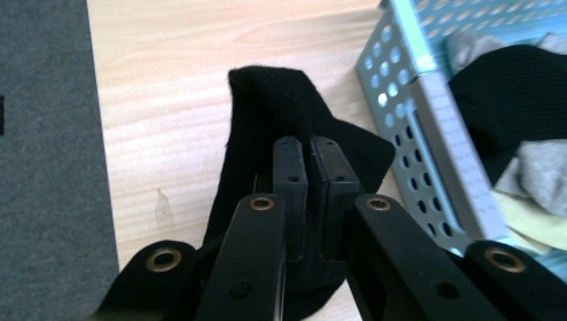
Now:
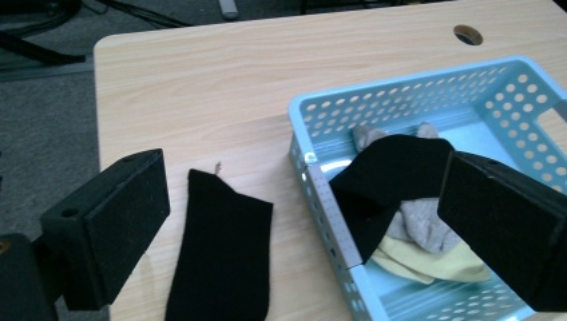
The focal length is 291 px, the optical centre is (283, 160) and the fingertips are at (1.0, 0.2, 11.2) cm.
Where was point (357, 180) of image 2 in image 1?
[472, 106]
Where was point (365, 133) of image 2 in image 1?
[471, 42]
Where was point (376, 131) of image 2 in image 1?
[488, 40]
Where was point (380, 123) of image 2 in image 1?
[486, 31]
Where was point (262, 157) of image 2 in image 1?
[319, 70]
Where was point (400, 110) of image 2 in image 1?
[521, 11]
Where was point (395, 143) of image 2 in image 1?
[516, 58]
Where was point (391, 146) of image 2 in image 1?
[510, 62]
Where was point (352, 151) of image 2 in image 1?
[445, 69]
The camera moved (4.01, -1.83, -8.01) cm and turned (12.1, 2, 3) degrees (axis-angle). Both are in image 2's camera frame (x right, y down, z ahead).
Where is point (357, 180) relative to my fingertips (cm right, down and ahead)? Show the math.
Same point in image 1: (472, 106)
Lens distortion: small
Corrected for the turn = (472, 106) rotated by (-12.1, -2, -3) degrees = (453, 159)
Disparity in x = 453 - 357 = 96 px
Pixels from centre = 453 - 283 = 170 px
Depth = (focal length · move right - pixels from centre · move ahead) / disparity = (291 · 4.01 - 170 · (-8.01)) / 96 = (1166.91 - (-1361.7)) / 96 = 2528.61 / 96 = 26.3 cm
Right of the camera = (x - centre x) · depth / focal length = (357 - 283) · 26.3 / 291 = 6.7 cm
Down from the camera = (y - centre y) · depth / focal length = (180 - 160) · 26.3 / 291 = 1.8 cm
Offset = (right, down, depth) - fingertips = (6.7, 1.8, 26.3) - (1.0, 0.2, 11.2) = (5.7, 1.6, 15.1) cm
Is that point where the fingertips would close? no
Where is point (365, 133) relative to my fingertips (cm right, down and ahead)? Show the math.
Same point in image 1: (471, 42)
Lens distortion: small
Corrected for the turn = (471, 42) rotated by (-12.1, -2, -3) degrees = (442, 102)
Disparity in x = 442 - 365 = 77 px
Pixels from centre = 442 - 283 = 159 px
Depth = (focal length · move right - pixels from centre · move ahead) / disparity = (291 · 4.01 - 159 · (-8.01)) / 77 = (1166.91 - (-1273.59)) / 77 = 2440.5 / 77 = 31.7 cm
Right of the camera = (x - centre x) · depth / focal length = (365 - 283) · 31.7 / 291 = 8.9 cm
Down from the camera = (y - centre y) · depth / focal length = (133 - 160) · 31.7 / 291 = -2.9 cm
Offset = (right, down, depth) - fingertips = (8.9, -2.9, 31.7) - (1.0, 0.2, 11.2) = (7.9, -3.1, 20.5) cm
Is that point where the fingertips would close? no
